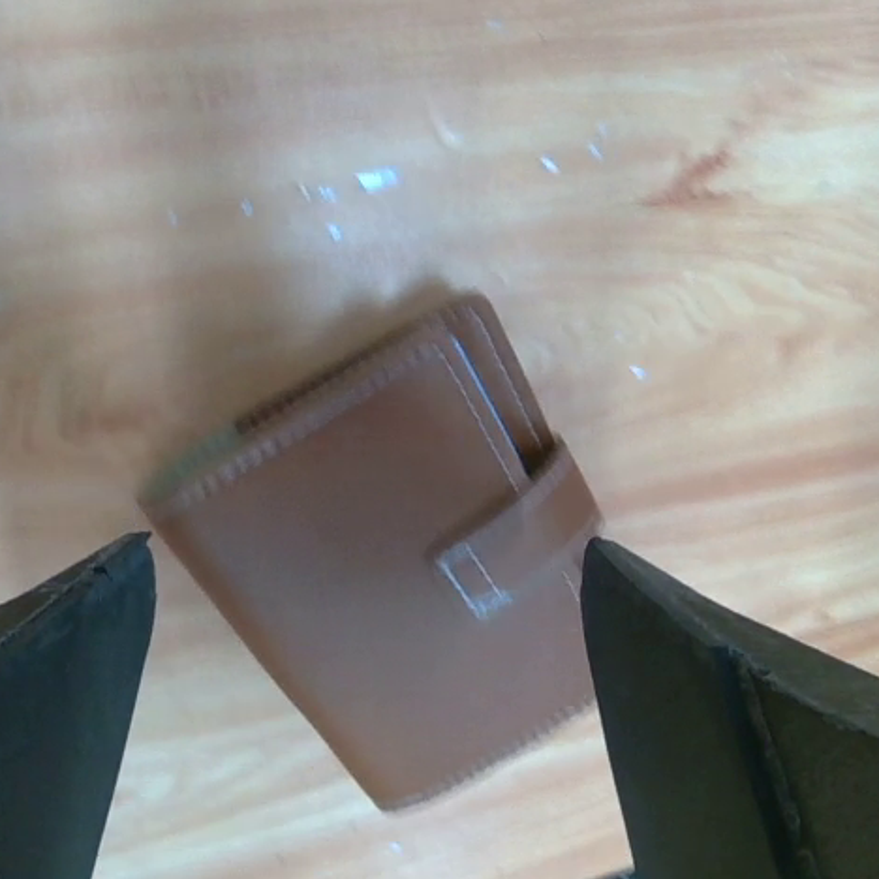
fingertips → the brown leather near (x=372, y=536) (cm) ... 1.5
